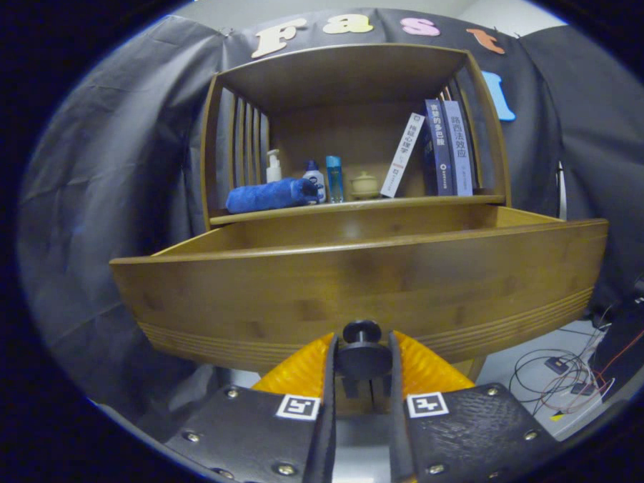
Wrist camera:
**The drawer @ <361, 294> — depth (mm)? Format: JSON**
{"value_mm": 150}

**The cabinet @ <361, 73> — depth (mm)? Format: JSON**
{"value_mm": 416}

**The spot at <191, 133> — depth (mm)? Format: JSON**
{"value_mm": 732}

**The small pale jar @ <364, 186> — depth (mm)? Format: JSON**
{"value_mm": 578}

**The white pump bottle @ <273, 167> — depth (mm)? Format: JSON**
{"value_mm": 612}

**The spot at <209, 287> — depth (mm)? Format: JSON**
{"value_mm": 167}

